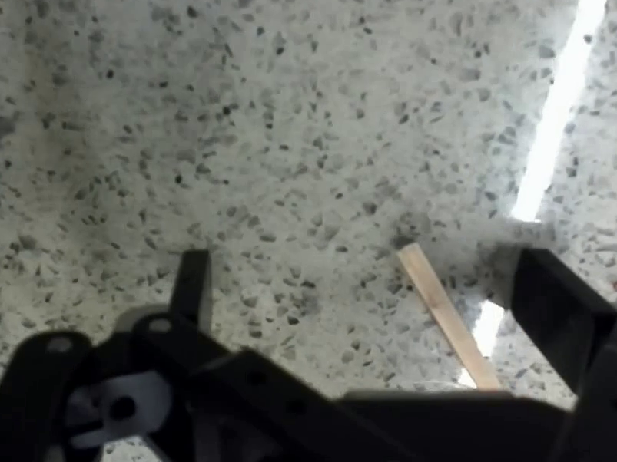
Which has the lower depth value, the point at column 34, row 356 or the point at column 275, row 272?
the point at column 34, row 356
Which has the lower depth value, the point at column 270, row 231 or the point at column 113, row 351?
the point at column 113, row 351
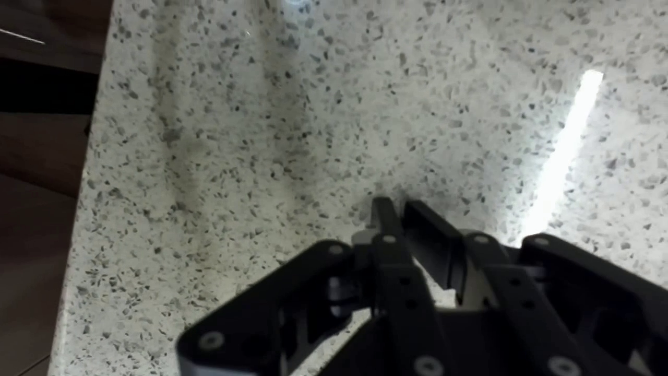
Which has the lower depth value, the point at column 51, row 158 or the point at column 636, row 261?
the point at column 636, row 261
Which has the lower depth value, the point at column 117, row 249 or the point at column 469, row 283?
the point at column 469, row 283
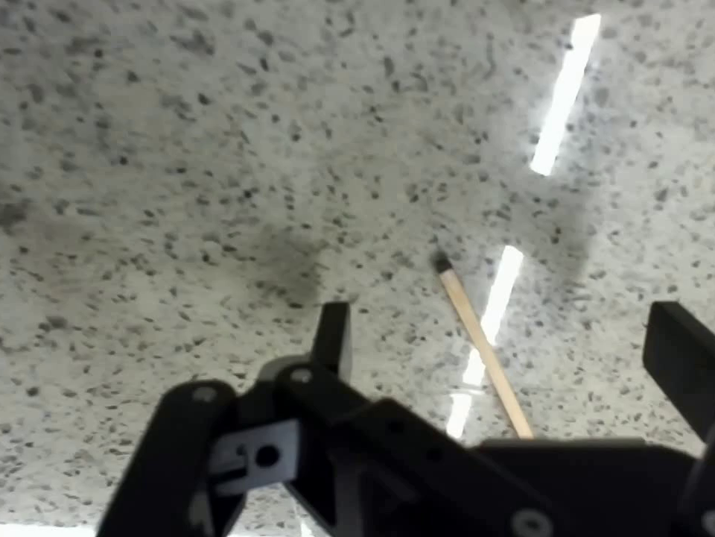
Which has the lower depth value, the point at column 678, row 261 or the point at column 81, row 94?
the point at column 81, row 94
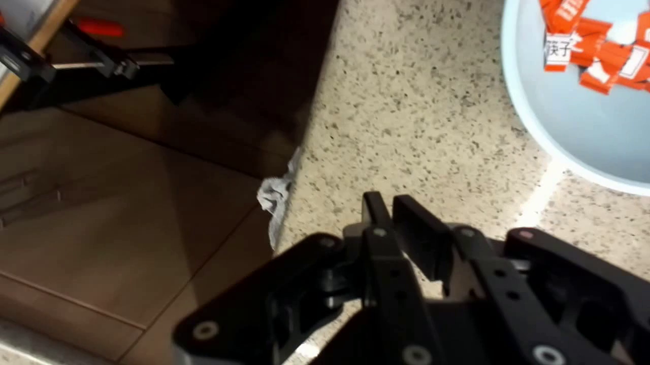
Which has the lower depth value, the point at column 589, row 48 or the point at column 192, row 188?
the point at column 589, row 48
